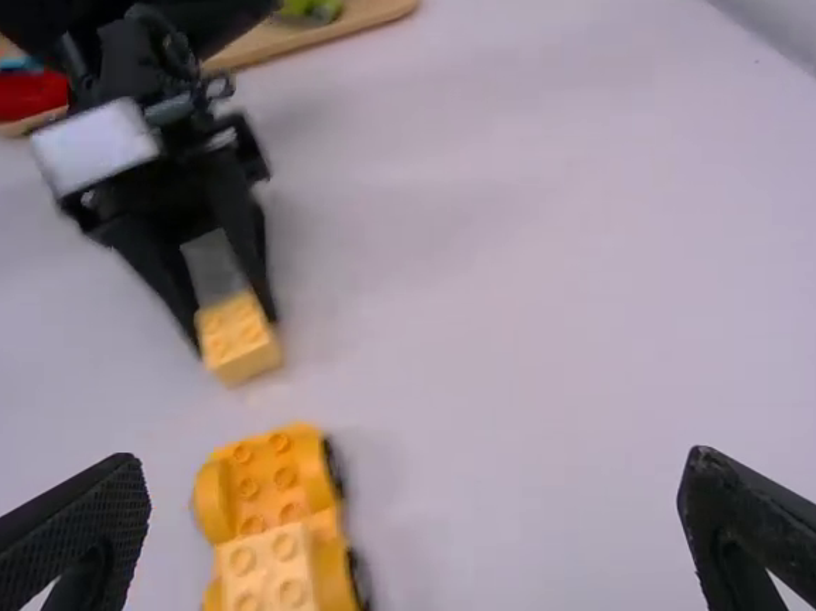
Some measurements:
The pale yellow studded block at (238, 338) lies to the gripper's left.
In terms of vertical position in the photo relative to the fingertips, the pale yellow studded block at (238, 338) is further up.
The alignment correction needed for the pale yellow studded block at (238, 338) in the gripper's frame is 8.5 cm to the left and 7.3 cm down.
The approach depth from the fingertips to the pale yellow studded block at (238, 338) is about 16.2 cm.
